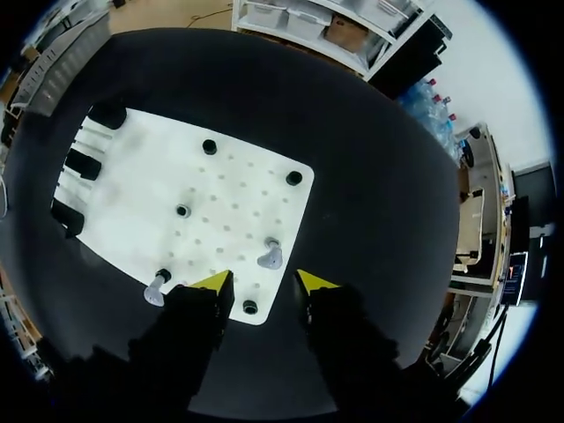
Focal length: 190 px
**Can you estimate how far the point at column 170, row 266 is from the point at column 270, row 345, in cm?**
12.6 centimetres

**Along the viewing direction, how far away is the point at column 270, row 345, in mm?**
152 millimetres

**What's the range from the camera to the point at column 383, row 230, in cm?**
18.9 centimetres

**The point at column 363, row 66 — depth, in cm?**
104.0 centimetres

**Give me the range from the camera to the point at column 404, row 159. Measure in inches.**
8.3 inches

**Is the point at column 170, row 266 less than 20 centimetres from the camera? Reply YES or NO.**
YES

